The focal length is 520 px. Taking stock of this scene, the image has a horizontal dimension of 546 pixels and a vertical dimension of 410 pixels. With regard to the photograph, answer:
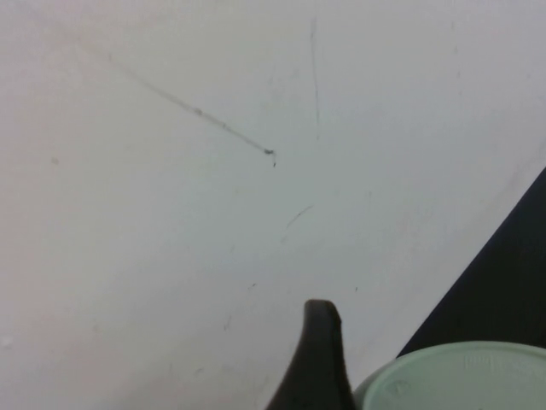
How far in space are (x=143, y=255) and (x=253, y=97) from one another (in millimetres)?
90

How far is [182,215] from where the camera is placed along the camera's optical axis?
0.767 ft

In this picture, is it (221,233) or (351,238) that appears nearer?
(221,233)

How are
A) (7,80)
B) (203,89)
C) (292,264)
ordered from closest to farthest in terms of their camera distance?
(7,80) → (203,89) → (292,264)

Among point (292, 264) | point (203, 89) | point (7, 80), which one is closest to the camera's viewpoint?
point (7, 80)

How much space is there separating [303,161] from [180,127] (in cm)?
8.3

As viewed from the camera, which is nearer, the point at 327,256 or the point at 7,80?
the point at 7,80

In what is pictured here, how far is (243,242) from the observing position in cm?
26.5

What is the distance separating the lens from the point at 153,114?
0.695 ft

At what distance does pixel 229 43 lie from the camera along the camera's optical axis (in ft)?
0.756

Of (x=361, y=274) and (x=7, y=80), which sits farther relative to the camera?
(x=361, y=274)

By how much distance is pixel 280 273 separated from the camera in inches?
11.53

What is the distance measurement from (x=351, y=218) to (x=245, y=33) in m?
0.141

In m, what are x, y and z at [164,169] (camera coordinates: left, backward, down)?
(0.047, -0.222, -0.017)

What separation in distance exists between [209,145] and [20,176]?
8.1 centimetres

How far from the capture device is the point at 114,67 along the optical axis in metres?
0.198

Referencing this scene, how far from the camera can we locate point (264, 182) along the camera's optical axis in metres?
0.265

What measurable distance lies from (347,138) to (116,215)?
0.150 meters

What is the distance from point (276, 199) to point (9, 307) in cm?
13.6

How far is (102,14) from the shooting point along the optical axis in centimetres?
19.3

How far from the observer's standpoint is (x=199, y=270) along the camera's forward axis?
0.815ft

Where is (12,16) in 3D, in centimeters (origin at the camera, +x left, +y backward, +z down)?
(8.6, -17.1, -6.3)

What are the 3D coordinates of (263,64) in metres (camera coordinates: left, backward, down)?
(0.006, -0.246, -0.069)
